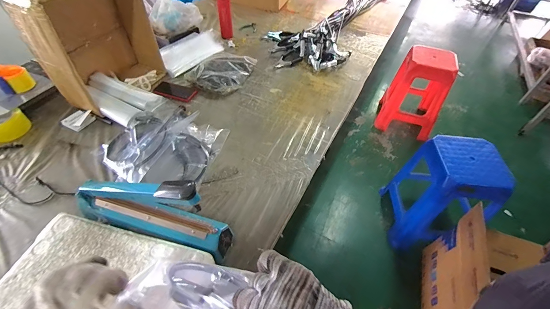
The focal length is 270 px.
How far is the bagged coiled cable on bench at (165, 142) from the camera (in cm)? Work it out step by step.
Edge pixels: (102, 145), (220, 149)
Physical span: about 38.1 cm
Span in the image = sqrt((220 - 102)^2 + (149 - 145)^2) = 118 px
Depth = focal length * physical span / span in the image = 270 * 38.1 / 118 = 87.2 cm
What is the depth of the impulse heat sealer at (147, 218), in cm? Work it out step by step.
Edge pixels: (80, 187), (233, 240)
Physical span: about 35.4 cm
Span in the image = sqrt((233 - 80)^2 + (240 - 187)^2) = 162 px
Depth = focal length * physical span / span in the image = 270 * 35.4 / 162 = 59.0 cm
